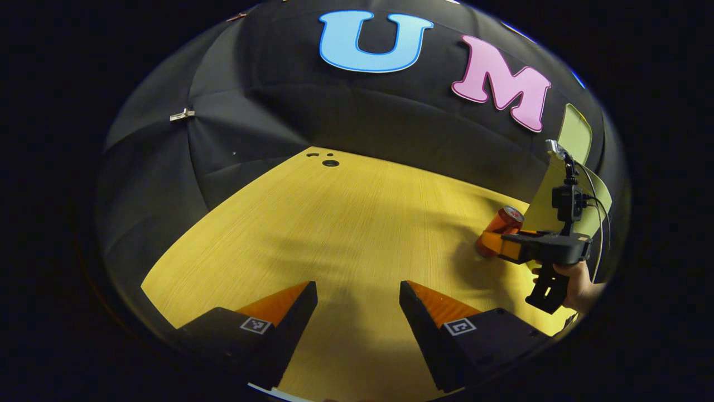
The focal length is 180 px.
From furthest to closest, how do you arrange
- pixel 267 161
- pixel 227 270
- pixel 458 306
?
pixel 267 161, pixel 227 270, pixel 458 306

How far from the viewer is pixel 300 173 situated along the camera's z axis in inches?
18.93

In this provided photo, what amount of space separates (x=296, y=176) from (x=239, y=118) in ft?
1.19

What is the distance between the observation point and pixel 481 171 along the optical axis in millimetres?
519

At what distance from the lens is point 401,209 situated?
404 millimetres

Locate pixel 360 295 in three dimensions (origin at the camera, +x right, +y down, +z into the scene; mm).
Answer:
(4, 140, 219)

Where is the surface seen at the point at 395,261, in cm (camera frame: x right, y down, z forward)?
(6.3, 10.4, 27.7)

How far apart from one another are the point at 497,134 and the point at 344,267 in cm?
60.3

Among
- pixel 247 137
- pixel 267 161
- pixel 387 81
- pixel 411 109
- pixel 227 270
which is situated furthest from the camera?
pixel 267 161

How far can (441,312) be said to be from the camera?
0.288ft

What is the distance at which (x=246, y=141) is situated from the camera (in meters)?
0.52

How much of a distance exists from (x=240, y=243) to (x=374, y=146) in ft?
1.66

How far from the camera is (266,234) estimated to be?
284 mm

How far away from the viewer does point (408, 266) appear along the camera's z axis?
27.0cm

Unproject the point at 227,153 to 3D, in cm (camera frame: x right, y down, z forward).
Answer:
(-47.8, -22.1, 50.4)

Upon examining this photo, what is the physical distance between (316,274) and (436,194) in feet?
1.35

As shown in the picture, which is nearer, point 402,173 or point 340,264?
point 340,264

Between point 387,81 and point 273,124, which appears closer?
point 387,81

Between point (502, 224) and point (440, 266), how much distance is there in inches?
5.79

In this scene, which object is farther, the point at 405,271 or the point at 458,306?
the point at 405,271

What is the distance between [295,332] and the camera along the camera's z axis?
0.276 ft

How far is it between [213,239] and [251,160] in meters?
0.44

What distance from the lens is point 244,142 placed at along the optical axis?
515mm
